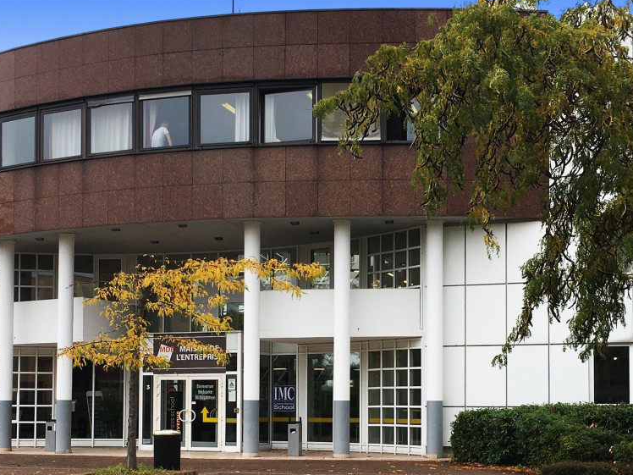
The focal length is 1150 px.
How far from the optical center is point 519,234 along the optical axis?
26.6 metres

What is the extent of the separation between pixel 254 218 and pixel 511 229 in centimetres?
593

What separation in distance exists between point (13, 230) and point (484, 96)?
1821cm

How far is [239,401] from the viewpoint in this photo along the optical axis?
28.0 metres

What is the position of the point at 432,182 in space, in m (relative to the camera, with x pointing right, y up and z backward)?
(1.42, 0.68, -14.18)

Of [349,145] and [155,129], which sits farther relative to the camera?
[155,129]

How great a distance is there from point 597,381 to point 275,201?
27.0 ft

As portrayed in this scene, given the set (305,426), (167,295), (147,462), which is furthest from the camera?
(305,426)

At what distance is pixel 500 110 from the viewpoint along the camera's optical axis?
45.8 ft

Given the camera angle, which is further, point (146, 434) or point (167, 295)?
point (146, 434)

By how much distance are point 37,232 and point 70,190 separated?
1.50 m

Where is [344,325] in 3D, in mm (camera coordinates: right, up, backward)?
(632, -2026, -26570)

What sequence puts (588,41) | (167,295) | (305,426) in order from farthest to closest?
(305,426), (167,295), (588,41)

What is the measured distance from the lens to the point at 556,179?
15.0 metres

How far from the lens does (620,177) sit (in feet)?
46.7

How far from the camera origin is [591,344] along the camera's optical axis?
15.9 metres

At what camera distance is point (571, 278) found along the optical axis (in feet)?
51.0

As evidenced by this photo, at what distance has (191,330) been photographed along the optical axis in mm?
30154

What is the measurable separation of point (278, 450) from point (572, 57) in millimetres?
17105

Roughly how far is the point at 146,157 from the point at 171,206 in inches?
52.7

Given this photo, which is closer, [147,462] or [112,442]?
[147,462]

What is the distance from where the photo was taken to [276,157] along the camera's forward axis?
1034 inches

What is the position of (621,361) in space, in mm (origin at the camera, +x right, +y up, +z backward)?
(6765, -2740, -25642)
